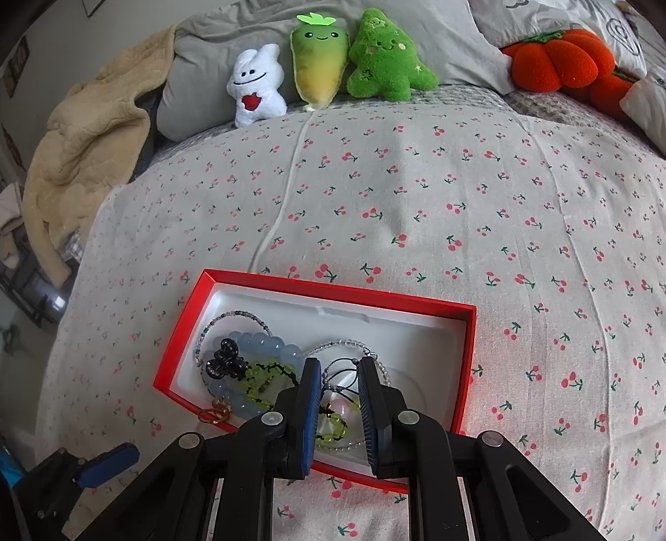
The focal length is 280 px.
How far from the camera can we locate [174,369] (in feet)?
0.504

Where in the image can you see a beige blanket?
(89, 147)

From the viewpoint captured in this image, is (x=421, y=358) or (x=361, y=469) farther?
(x=421, y=358)

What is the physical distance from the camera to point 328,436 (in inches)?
4.44

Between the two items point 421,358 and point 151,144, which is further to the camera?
point 151,144

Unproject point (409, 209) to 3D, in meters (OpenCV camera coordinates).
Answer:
(0.066, -0.054, 0.232)

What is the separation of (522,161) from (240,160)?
0.345 m

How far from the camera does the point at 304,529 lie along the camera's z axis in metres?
0.107

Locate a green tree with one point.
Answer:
(386, 58)

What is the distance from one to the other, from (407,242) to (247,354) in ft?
0.486

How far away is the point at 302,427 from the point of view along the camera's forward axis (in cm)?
7.1

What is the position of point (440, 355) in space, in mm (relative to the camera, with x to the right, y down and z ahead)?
(54, 42, 125)

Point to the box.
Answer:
(250, 279)

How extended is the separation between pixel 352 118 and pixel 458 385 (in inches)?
12.68

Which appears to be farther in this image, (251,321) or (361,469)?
(251,321)

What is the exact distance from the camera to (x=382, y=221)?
0.236 m

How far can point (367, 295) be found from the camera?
14.2 centimetres

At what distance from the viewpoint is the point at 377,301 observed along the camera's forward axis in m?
0.143

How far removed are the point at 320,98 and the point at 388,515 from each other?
1.852 feet

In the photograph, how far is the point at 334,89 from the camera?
17.16 inches

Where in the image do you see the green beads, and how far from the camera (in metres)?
(259, 377), 0.139 metres
